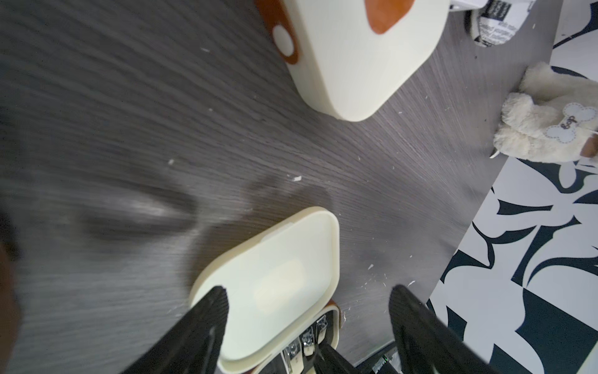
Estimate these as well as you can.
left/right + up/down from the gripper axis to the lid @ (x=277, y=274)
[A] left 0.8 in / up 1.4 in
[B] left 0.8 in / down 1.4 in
[B] left 0.8 in / down 1.4 in
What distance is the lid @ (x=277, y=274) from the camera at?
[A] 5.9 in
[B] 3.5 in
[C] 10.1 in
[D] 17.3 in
[A] 5.9 in
